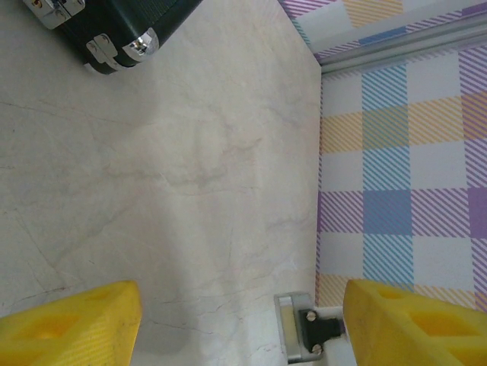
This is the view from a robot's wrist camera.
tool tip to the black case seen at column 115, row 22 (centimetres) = 15.8
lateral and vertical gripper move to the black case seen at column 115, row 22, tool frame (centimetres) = left 6.9, up 8.1
